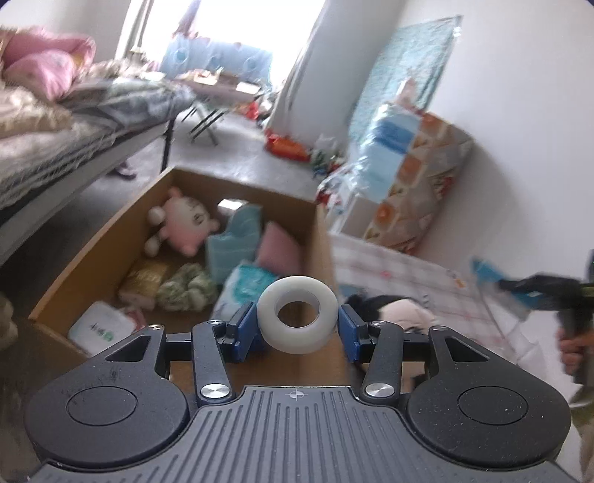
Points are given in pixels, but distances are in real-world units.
- range the spot at (343, 157) to the spot at (421, 232): 1.56 m
- depth of the spot at (324, 134): 2.49 m
- camera-to-spot at (484, 340) distance: 0.49 m
- Euclidean distance the spot at (364, 15) to the spot at (324, 134): 1.29 m
